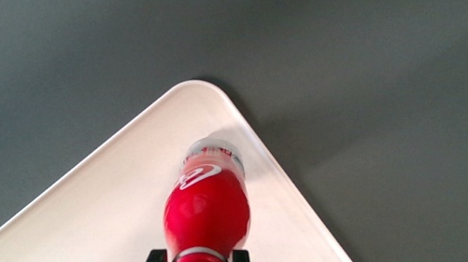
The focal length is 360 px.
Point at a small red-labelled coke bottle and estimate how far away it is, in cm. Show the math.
Position in the image: (205, 208)
Edge pixels: (163, 229), (238, 247)
Apparent span = sqrt((238 - 163)**2 + (247 - 229)**2) = 77 px
Physical span ~ 3.9 cm
Distance from the camera = focal length * physical span / apparent span = 360 * 3.9 / 77 = 18.2 cm
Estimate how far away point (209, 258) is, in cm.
13.8
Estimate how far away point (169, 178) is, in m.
0.323
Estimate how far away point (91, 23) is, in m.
0.304
